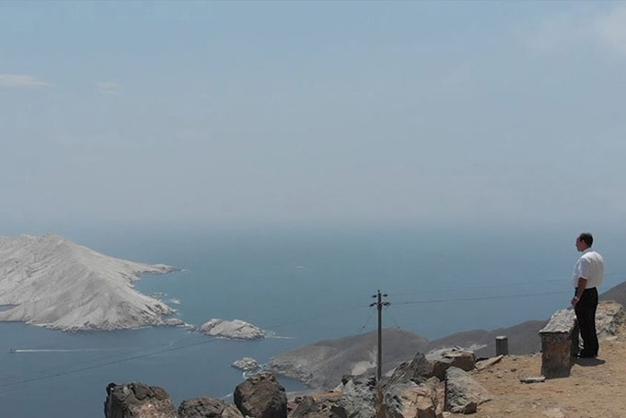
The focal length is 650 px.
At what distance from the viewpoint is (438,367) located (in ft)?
40.0

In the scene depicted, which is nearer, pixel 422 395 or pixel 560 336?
pixel 422 395

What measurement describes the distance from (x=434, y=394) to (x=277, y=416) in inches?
244

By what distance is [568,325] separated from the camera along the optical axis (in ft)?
37.5

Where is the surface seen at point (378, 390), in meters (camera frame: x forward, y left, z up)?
(10.74, -1.09, -3.01)

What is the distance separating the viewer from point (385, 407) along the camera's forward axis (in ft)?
30.9

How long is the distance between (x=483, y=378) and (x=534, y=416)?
106 inches

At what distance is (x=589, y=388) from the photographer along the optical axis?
998cm

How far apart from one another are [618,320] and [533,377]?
435cm

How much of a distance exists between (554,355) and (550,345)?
18 centimetres

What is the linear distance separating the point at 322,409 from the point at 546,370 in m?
5.11

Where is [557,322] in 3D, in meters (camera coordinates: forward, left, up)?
(11.84, -4.46, -2.07)

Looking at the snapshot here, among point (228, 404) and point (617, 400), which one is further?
point (228, 404)

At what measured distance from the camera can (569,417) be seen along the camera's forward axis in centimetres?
887

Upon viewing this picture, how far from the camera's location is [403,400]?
904 centimetres

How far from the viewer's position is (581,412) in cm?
900

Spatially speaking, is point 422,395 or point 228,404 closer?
point 422,395

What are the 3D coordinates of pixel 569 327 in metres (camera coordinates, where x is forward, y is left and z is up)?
(11.27, -4.45, -2.05)

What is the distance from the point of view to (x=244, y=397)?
47.8ft

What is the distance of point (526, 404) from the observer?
9.56m

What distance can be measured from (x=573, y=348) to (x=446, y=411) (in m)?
3.49
